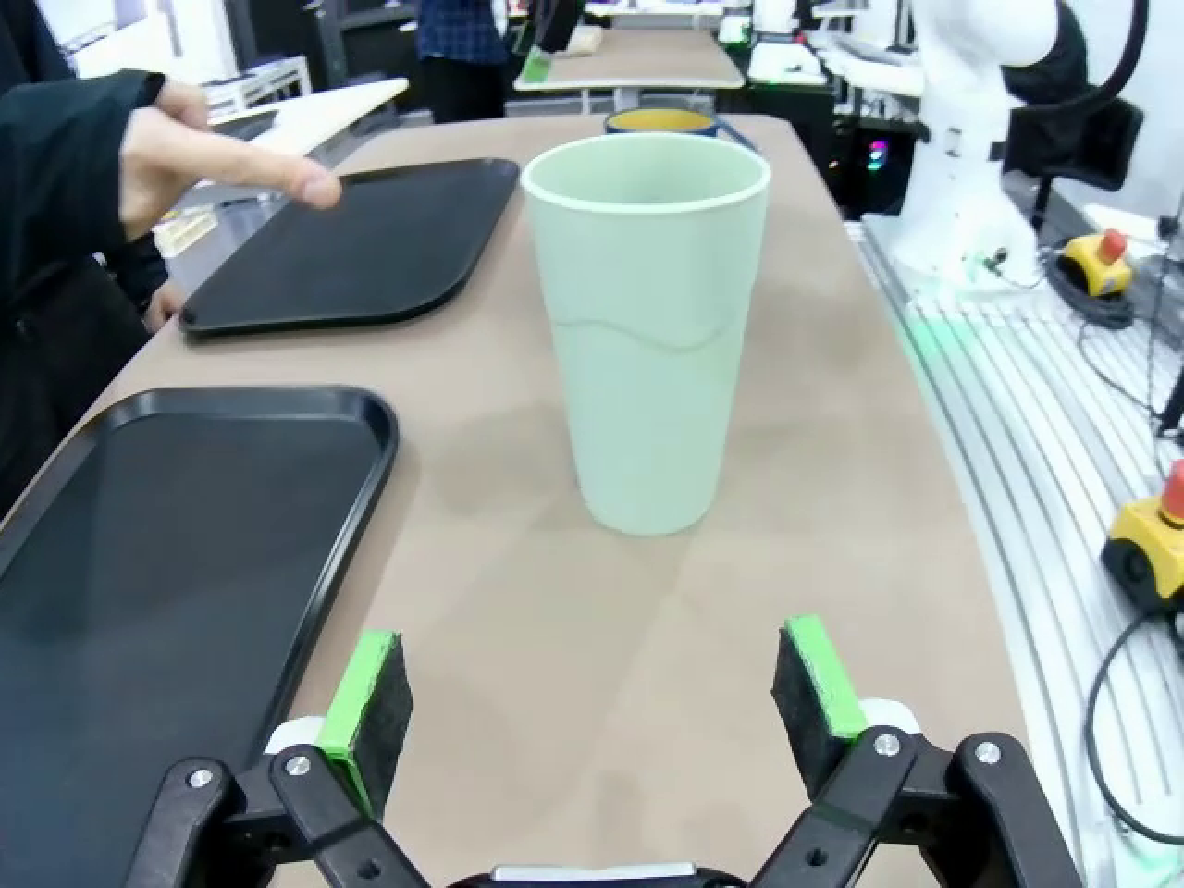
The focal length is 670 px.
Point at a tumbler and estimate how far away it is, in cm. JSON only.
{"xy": [648, 328], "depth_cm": 22.3}
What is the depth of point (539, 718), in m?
0.237
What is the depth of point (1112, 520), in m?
0.467
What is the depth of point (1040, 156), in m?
1.924
